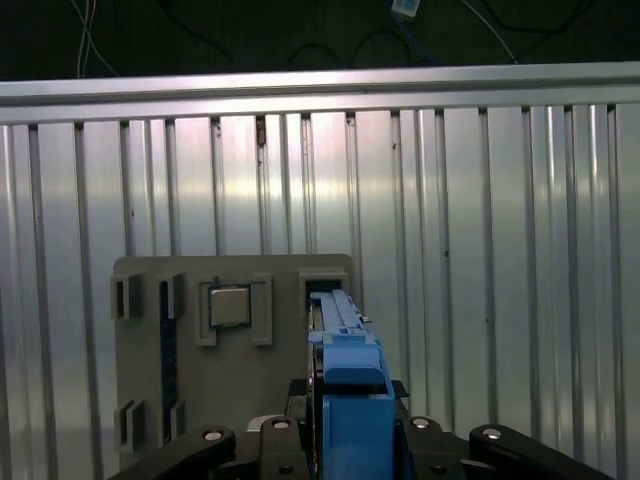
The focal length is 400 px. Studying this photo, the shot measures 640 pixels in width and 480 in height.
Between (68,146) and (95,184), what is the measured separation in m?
0.041

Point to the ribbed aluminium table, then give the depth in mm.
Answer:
(500, 250), 359 mm

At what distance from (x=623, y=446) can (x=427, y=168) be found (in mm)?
318

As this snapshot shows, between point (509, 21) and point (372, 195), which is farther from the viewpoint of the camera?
point (509, 21)

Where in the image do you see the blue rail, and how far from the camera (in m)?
(350, 385), 0.120 m

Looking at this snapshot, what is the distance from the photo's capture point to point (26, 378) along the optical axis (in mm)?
348

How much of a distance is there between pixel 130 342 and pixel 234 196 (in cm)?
15.6

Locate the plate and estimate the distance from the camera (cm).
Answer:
(230,385), 34.6 cm

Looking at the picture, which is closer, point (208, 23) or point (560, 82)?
point (560, 82)

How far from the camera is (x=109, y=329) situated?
0.350 m

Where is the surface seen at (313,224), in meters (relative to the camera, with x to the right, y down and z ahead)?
(-0.004, -0.018, 0.355)

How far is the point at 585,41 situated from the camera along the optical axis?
121.3 cm

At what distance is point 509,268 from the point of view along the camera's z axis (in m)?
0.360

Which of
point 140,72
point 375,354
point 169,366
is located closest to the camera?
point 375,354

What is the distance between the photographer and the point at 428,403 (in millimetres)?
360

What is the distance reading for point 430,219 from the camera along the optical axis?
35.8 cm

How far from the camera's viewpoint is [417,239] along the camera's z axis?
35.8 centimetres

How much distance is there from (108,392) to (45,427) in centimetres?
6.3

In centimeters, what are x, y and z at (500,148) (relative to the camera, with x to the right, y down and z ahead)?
(16.6, -8.7, 35.8)

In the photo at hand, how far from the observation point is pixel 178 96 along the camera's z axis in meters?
0.353
